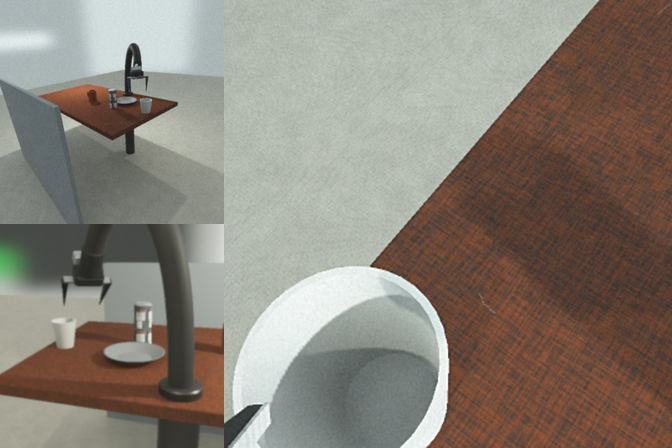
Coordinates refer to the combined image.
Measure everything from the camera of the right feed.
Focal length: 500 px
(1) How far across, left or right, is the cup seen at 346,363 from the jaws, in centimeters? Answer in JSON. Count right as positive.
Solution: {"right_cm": -6.8}
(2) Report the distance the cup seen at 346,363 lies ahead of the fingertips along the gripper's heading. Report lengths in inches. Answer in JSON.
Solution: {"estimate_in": 4.5}
